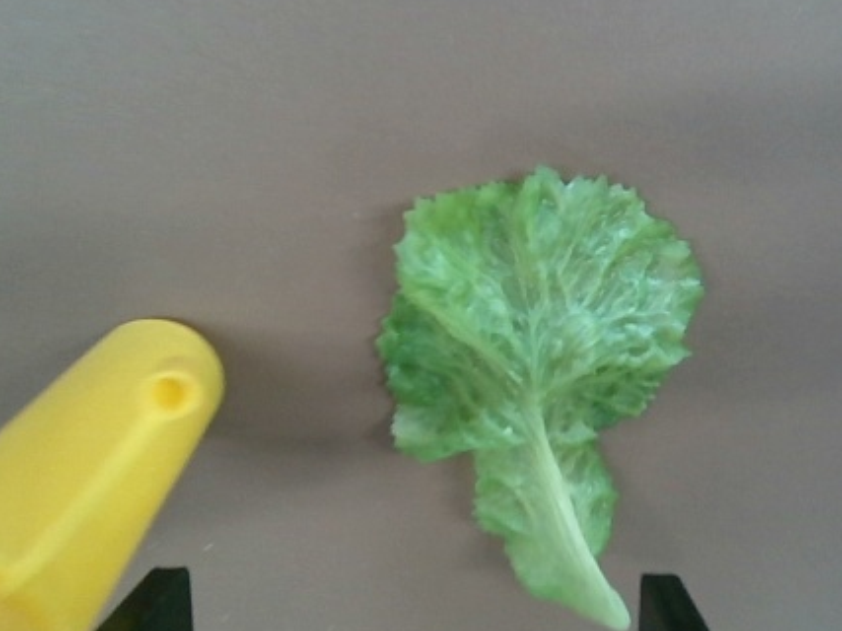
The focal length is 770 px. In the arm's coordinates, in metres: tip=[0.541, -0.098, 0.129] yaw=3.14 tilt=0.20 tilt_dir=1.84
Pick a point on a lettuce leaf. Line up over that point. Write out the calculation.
Lettuce leaf: at (539, 351)
Spot straight below the gripper: (420, 374)
Gap right in the image ≈ 0.041 m
Gap up in the image ≈ 0.012 m
Image right, in the arm's axes = (cos(yaw), sin(yaw)) = (cos(3.14), sin(3.14)) = (-1.000, 0.002)
Image up, in the arm's axes = (-sin(yaw), cos(yaw)) = (-0.002, -1.000)
Move = gap right × image right + gap up × image up = 0.041 × (-1.000, 0.002) + 0.012 × (-0.002, -1.000) = (-0.041, -0.012) m
New position = tip + move = (0.541, -0.098) + (-0.041, -0.012) = (0.500, -0.110) m
Distance to move = √((-0.041)² + (-0.012)²) = 0.043 m
Already lined up (within 0.02 m)? 0.043 ≥ 0.02, so no
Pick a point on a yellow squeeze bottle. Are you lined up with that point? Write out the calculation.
Yellow squeeze bottle: at (24, 505)
Spot straight below the gripper: (420, 374)
Gap right in the image ≈ -0.088 m
Gap up in the image ≈ 0.016 m (as if seen from straight overhead; perspective puts the point's pixel below the landing spot)
Image right, in the arm's axes = (cos(yaw), sin(yaw)) = (cos(3.14), sin(3.14)) = (-1.000, 0.002)
Image up, in the arm's axes = (-sin(yaw), cos(yaw)) = (-0.002, -1.000)
Move = gap right × image right + gap up × image up = -0.088 × (-1.000, 0.002) + 0.016 × (-0.002, -1.000) = (0.088, -0.016) m
New position = tip + move = (0.541, -0.098) + (0.088, -0.016) = (0.629, -0.114) m
Distance to move = √(0.088² + (-0.016)²) = 0.089 m
Lined up (within 0.02 m)? 0.089 ≥ 0.02, so no
